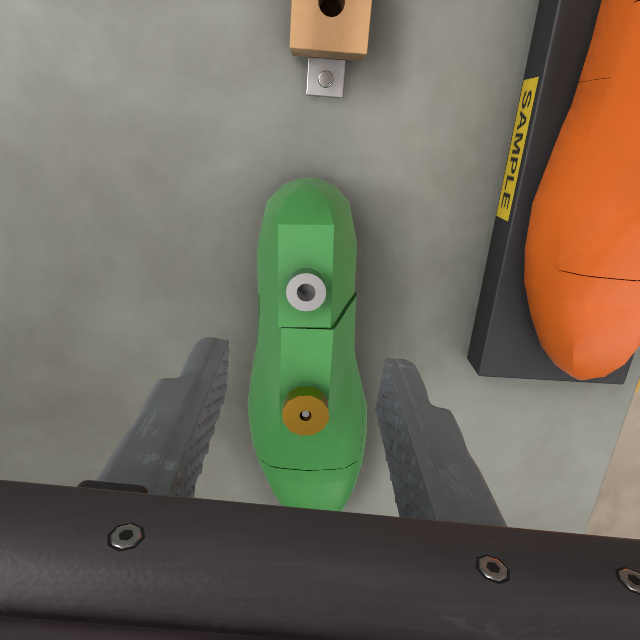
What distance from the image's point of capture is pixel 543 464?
0.421m

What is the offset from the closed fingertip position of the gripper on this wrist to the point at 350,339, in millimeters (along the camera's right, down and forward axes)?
(25, -6, 154)

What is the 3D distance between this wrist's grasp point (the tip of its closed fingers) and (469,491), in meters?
0.073

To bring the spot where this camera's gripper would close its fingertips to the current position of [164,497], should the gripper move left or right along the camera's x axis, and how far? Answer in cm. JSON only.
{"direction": "left", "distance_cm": 1.8}

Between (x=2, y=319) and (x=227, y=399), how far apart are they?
0.179m

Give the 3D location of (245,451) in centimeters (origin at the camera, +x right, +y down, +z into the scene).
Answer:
(-6.3, 11.2, 41.3)

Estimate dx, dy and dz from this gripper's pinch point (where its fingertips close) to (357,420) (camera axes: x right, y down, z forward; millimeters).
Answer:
(32, 53, 184)

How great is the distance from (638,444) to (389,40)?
1.477 m

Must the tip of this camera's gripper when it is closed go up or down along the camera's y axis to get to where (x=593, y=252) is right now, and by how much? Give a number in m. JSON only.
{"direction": "up", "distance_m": 0.056}

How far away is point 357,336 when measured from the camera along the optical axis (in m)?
0.375

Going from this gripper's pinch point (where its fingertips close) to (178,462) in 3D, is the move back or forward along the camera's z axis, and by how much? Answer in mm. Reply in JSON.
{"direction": "back", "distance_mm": 63}

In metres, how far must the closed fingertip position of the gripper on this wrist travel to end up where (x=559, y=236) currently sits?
0.198

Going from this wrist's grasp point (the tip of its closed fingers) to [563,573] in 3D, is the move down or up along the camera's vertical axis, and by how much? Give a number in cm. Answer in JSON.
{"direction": "down", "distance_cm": 1.8}

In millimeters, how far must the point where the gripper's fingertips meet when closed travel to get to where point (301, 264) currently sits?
99

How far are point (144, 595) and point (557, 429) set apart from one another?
1.372 feet

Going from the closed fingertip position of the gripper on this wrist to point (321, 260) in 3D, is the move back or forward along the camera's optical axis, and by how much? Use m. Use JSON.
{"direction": "forward", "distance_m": 0.086}

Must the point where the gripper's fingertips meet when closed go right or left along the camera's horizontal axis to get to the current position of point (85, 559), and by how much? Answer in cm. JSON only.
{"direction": "left", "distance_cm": 2.4}

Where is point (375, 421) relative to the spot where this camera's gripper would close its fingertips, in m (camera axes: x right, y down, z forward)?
(0.051, 0.066, 0.241)

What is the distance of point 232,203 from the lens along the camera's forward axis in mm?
337

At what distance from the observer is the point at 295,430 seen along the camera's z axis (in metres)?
0.269
